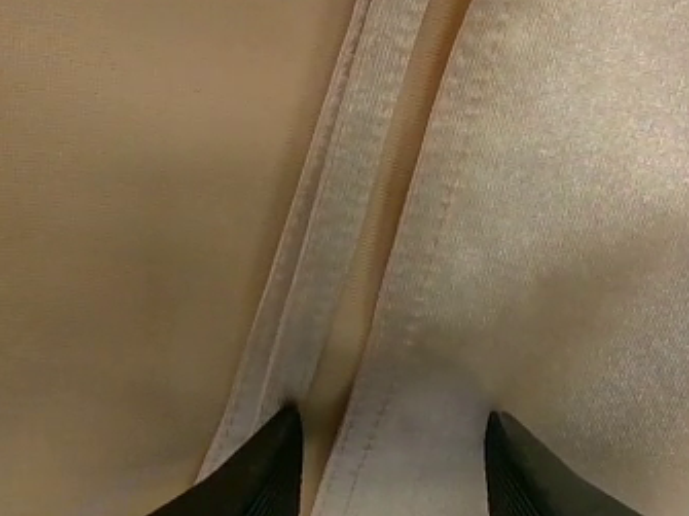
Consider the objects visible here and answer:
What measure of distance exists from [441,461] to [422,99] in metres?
0.064

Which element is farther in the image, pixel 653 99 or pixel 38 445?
pixel 38 445

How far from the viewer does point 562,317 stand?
0.132 metres

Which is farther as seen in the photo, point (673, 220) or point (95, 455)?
point (95, 455)

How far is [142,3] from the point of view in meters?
0.122

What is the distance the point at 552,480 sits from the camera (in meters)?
0.106

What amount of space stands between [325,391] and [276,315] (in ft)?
0.053

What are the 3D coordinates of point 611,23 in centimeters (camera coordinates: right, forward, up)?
(3.9, 11.8, 3.4)

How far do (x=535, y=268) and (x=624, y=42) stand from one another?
36 mm

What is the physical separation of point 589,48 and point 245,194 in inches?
2.24

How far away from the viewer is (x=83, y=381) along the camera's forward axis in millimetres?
143

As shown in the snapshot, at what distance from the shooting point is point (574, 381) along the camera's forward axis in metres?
0.135

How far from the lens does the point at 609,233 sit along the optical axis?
12.6 centimetres

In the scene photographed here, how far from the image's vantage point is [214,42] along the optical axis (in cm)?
12.4

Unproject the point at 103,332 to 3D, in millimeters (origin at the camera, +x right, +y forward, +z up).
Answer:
(-41, 140, -13)

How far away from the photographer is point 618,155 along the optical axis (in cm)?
12.3

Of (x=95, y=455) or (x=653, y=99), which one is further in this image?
(x=95, y=455)

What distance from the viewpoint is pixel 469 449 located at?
14.2 centimetres

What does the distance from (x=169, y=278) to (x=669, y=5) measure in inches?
3.46

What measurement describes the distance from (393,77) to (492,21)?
0.053 feet

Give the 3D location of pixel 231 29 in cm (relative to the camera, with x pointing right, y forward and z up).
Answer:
(-1.6, 12.3, 3.3)
